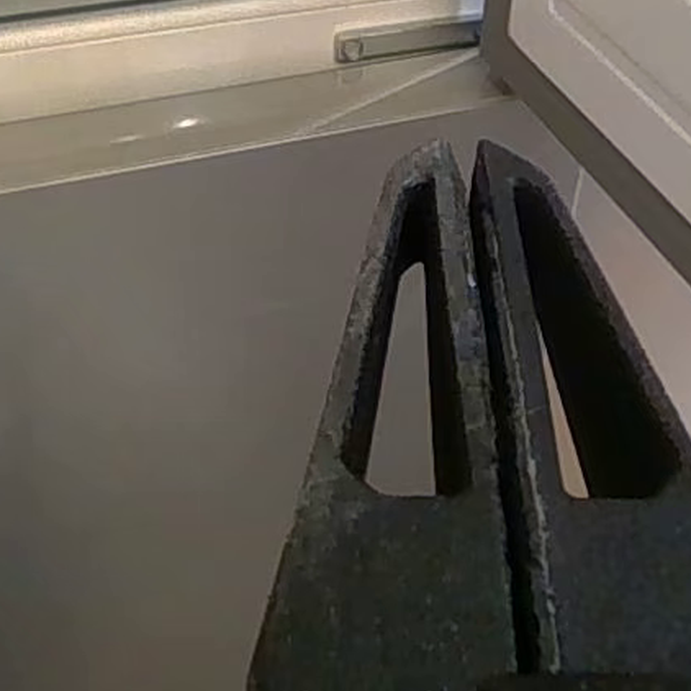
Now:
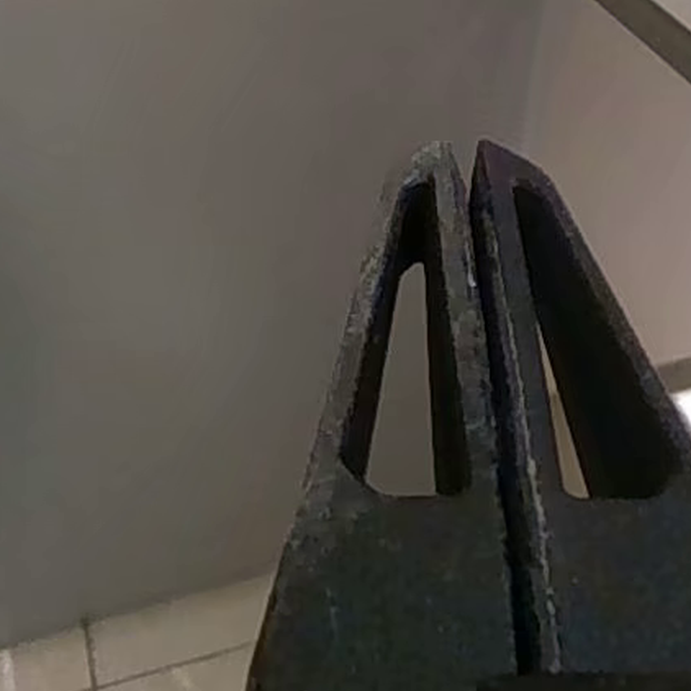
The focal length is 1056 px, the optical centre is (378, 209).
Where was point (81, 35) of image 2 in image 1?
out of view
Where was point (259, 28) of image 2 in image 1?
[212, 230]
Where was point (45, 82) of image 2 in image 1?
out of view
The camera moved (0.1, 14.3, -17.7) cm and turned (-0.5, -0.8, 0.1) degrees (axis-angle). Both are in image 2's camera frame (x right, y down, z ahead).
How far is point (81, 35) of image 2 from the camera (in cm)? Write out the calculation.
In image 1: out of view, so can't triangulate
Estimated depth ≈ 74.1 cm
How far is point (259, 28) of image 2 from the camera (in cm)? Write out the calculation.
In image 1: (212, 230)
Lens distortion: small
Without the rotation = (212, 230) rotated by (0.5, 0.8, -0.1) degrees = (227, 221)
Parallax in y = 221 - 28 = 193 px
Pixels from centre = 221 - 209 = 12 px
Depth = (focal length * move down - pixels from centre * move ahead) / parallax = (1056 * 14.3 - 12 * (-17.7)) / 193 = (15100.8 - (-212.4)) / 193 = 15313.2 / 193 = 79.3 cm
